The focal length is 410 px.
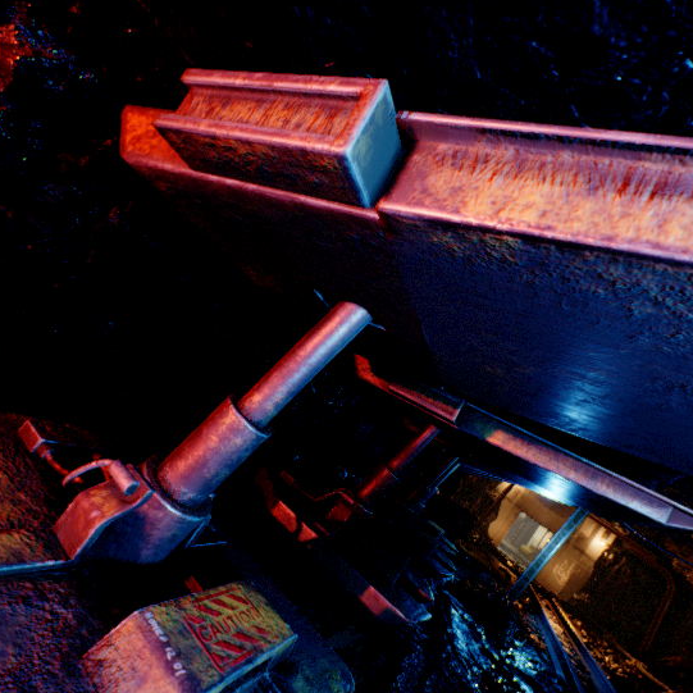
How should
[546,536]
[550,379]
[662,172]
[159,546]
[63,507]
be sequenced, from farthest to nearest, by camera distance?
[546,536] > [63,507] > [159,546] > [550,379] > [662,172]

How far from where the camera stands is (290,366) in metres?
1.80

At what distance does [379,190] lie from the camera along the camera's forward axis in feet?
3.49

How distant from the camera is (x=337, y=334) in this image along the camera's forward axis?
1.80m

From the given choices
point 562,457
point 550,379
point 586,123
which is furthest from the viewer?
point 562,457

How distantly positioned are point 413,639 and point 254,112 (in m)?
4.10

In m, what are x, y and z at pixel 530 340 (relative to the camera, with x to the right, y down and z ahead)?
(0.58, -0.02, 1.31)

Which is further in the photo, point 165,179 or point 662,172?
point 165,179

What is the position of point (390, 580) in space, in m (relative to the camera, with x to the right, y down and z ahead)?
(0.39, 2.16, 3.74)

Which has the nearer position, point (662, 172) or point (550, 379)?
point (662, 172)

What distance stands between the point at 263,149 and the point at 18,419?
82.6 inches

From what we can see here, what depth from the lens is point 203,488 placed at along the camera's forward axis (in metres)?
1.76

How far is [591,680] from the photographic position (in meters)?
7.03

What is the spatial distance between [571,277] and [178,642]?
1.59 metres

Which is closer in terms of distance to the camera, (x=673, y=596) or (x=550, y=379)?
(x=550, y=379)

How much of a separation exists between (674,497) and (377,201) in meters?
9.49

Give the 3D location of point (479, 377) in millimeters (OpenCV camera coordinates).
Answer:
(619, 145, 1938)

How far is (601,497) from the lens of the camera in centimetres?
322

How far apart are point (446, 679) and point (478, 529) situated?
684 inches

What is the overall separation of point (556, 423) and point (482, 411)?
56.7 inches

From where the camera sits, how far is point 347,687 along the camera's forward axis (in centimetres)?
197

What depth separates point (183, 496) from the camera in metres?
1.73

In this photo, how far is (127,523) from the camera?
1.66m
